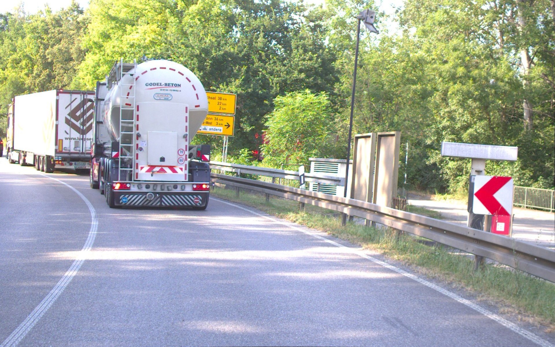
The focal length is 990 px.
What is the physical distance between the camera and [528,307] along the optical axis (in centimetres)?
986

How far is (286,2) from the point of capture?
58.4 m

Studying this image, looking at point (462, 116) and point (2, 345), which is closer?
point (2, 345)

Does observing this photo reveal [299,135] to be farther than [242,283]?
Yes

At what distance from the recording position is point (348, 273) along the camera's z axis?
1255cm

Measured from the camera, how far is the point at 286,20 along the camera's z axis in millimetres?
57517

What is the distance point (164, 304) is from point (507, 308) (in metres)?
3.39

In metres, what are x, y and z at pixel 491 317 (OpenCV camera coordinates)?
(2.04, 1.38, 9.34)

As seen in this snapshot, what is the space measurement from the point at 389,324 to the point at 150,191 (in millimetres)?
16042

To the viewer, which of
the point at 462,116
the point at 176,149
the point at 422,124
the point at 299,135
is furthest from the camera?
the point at 462,116

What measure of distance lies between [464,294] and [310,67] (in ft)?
145

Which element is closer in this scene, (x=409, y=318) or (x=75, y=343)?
(x=75, y=343)

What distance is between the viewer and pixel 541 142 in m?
52.5

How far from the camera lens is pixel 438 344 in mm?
7969

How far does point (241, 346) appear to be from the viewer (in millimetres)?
7738

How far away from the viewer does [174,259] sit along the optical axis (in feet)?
44.8

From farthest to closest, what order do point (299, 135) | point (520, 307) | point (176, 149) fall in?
point (299, 135) > point (176, 149) > point (520, 307)

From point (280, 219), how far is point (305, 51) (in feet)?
107

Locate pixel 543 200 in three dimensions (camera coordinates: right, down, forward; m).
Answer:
(13.00, 1.47, 48.15)

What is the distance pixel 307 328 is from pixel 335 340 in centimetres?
64

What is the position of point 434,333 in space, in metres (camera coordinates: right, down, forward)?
(1.37, 1.40, 8.52)

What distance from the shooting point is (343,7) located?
57641mm

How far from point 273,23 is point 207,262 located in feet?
144
